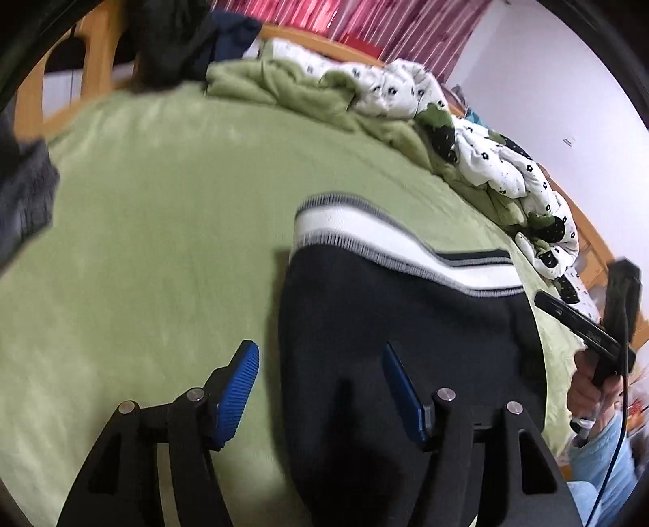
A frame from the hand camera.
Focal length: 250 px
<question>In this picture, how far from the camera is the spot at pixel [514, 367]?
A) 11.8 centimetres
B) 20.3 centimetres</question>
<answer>B</answer>
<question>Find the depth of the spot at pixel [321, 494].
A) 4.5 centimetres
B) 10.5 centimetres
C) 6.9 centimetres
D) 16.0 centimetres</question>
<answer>B</answer>
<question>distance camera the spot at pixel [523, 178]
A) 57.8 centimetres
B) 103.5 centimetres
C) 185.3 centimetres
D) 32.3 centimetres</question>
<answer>A</answer>
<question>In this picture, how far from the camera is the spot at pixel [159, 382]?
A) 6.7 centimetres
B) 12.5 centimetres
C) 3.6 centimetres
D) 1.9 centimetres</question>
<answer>B</answer>
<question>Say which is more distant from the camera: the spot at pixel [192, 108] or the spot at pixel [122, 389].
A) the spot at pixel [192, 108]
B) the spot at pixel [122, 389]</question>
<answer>A</answer>
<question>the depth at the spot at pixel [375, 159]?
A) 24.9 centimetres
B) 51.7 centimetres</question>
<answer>B</answer>
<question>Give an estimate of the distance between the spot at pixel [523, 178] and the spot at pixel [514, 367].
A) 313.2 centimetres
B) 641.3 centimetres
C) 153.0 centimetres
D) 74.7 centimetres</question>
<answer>D</answer>
